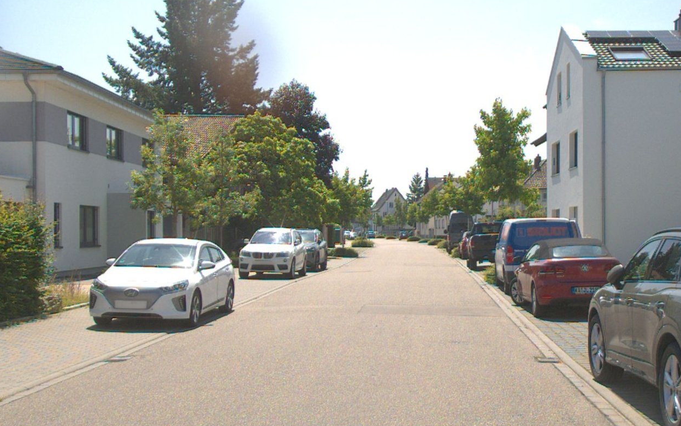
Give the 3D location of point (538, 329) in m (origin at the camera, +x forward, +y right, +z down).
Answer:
(14.69, 3.34, 1.87)

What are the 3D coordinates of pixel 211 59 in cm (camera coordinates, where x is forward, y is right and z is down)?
(6986, -1002, -1139)

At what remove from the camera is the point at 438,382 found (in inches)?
372

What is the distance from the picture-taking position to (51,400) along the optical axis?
30.1 ft

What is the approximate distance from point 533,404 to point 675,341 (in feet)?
5.16

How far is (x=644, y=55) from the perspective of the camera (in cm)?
3379

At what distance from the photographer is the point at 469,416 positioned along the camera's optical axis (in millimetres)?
7684

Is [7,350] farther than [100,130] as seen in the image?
No

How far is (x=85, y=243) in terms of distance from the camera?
32951 millimetres

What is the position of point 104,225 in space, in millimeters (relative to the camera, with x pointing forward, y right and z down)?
(34588, -9054, 455)

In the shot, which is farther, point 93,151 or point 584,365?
point 93,151

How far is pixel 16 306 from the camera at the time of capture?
1613 centimetres

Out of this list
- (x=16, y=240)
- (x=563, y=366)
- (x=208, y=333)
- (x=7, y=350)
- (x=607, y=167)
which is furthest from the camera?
(x=607, y=167)

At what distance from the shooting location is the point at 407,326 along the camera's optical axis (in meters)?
15.1

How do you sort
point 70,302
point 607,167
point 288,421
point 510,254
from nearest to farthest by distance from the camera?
point 288,421
point 70,302
point 510,254
point 607,167

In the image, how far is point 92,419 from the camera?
7.92 meters

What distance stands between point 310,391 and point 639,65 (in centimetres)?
2744

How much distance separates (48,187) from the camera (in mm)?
29271

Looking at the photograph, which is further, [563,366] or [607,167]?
[607,167]

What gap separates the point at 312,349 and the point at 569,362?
11.5 feet

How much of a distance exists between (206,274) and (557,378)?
8.27m

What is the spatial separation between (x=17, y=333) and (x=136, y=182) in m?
19.2

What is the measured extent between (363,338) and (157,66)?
65.1 m
